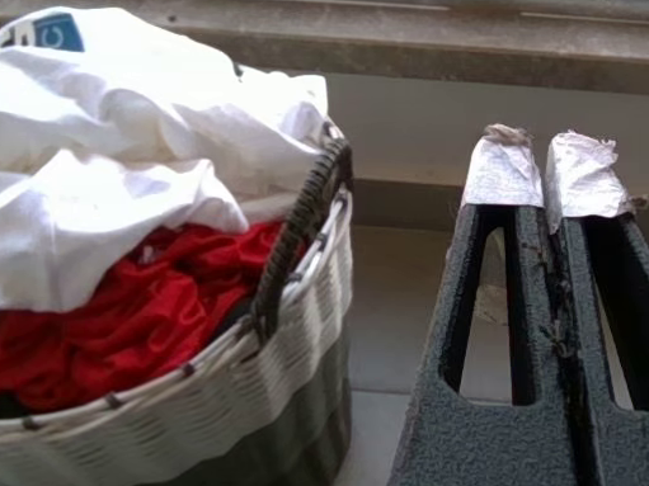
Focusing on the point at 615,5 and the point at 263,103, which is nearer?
the point at 263,103

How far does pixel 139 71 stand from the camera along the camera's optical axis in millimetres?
587

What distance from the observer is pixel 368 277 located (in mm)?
1014

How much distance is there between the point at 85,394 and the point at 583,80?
1.868 ft

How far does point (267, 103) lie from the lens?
0.637 m

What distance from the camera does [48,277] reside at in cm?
51.6

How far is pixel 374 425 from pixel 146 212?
1.419 ft

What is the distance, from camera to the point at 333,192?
1.914ft

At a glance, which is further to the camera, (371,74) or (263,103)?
(371,74)

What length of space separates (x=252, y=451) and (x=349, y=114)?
0.440 m

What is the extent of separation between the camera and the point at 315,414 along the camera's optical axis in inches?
27.41

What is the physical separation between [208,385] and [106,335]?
0.224 ft

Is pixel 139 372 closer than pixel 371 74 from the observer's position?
Yes

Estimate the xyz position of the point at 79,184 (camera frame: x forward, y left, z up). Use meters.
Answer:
(0.534, 0.145, 0.036)

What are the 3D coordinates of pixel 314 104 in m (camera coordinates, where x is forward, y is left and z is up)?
(0.652, 0.006, 0.108)

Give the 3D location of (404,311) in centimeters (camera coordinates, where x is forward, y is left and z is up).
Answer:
(97.4, -9.5, -7.9)

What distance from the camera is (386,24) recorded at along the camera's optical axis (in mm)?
882

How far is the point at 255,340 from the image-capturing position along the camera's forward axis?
532 mm

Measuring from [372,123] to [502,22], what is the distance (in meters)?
0.189

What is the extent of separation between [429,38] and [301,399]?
1.340 ft

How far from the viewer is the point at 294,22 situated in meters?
0.900
